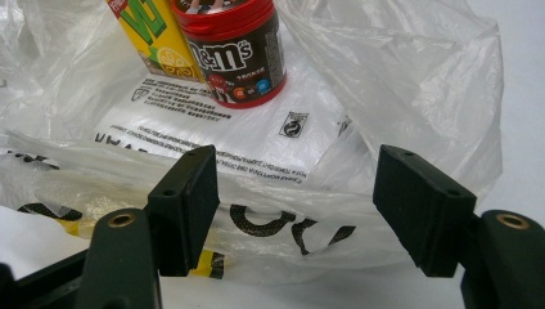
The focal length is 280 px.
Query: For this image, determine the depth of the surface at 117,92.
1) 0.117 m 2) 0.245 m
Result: 2)
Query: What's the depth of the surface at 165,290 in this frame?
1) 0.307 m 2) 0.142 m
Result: 2)
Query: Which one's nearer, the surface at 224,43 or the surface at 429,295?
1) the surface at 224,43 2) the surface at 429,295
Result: 2)
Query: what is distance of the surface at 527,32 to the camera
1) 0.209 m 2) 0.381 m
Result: 1)
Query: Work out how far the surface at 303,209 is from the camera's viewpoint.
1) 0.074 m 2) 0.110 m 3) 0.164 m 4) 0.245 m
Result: 2)
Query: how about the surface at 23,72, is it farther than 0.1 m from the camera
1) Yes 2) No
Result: 1)
